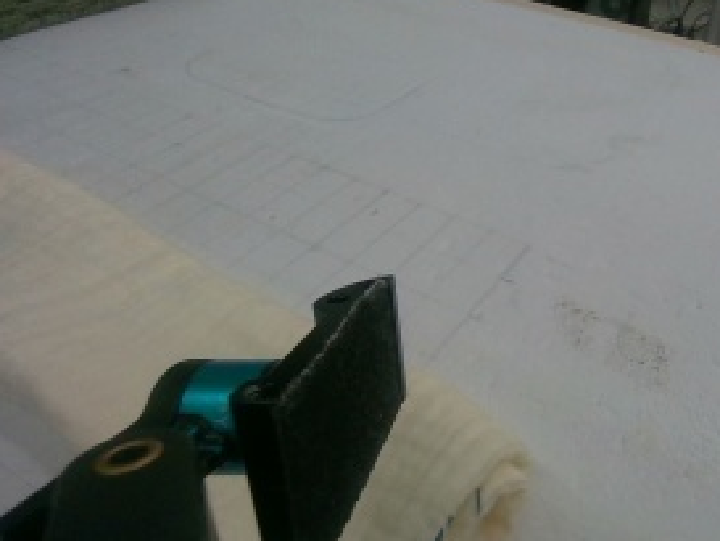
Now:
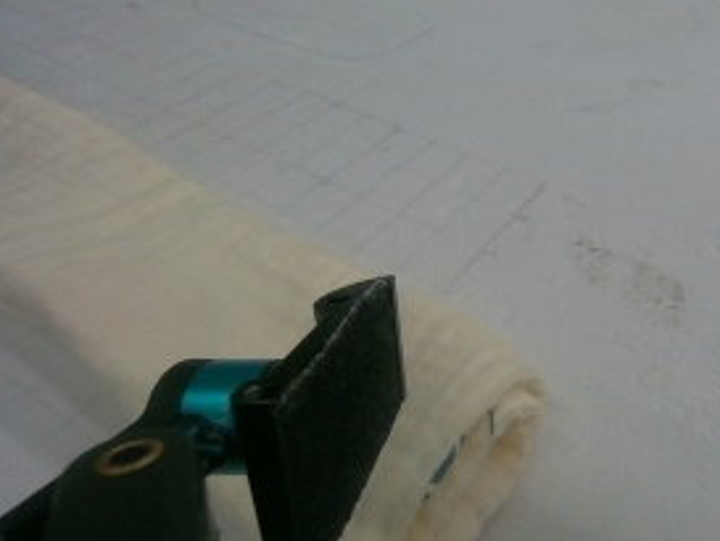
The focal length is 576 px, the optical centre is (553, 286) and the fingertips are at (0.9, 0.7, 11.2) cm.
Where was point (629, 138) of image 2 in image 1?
[610, 196]
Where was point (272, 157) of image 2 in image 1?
[262, 223]
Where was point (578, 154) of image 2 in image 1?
[562, 213]
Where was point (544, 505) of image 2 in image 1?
out of view
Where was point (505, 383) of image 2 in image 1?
[491, 461]
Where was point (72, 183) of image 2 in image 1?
[64, 257]
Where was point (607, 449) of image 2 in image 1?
[593, 519]
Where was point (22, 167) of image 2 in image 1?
[15, 242]
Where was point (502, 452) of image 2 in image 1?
[489, 528]
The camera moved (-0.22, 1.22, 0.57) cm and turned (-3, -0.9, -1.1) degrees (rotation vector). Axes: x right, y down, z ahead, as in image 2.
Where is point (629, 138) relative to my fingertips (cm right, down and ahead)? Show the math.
In image 1: (610, 196)
Lens distortion: small
Without the rotation = (610, 196) rotated by (3, 0.9, 1.1) degrees = (622, 166)
Shift in y = 166 - 138 = 28 px
Pixels from centre = 166 - 286 = -120 px
Depth = (focal length * move down - pixels from centre * move ahead) / shift = (576 * 1.22 - (-120) * 0.57) / 28 = (702.72 - (-68.4)) / 28 = 771.12 / 28 = 27.5 cm
Right of the camera = (x - centre x) * depth / focal length = (629 - 553) * 27.5 / 576 = 3.6 cm
Down from the camera = (y - centre y) * depth / focal length = (138 - 286) * 27.5 / 576 = -7.1 cm
From the fingertips = (right, down, depth) - fingertips = (3.6, -7.1, 27.5) - (0.9, 0.7, 11.2) = (2.7, -7.8, 16.3) cm
Is that point where the fingertips would close? no
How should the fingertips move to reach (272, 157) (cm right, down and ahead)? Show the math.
In image 1: (262, 223)
Lens distortion: small
Without the rotation = (262, 223) rotated by (3, 0.9, 1.1) degrees = (273, 187)
Shift in y = 187 - 157 = 30 px
Pixels from centre = 187 - 286 = -99 px
Depth = (focal length * move down - pixels from centre * move ahead) / shift = (576 * 1.22 - (-99) * 0.57) / 30 = (702.72 - (-56.43)) / 30 = 759.15 / 30 = 25.3 cm
Right of the camera = (x - centre x) * depth / focal length = (272 - 553) * 25.3 / 576 = -12.3 cm
Down from the camera = (y - centre y) * depth / focal length = (157 - 286) * 25.3 / 576 = -5.7 cm
From the fingertips = (right, down, depth) - fingertips = (-12.3, -5.7, 25.3) - (0.9, 0.7, 11.2) = (-13.2, -6.4, 14.1) cm
Is that point where the fingertips would close? no
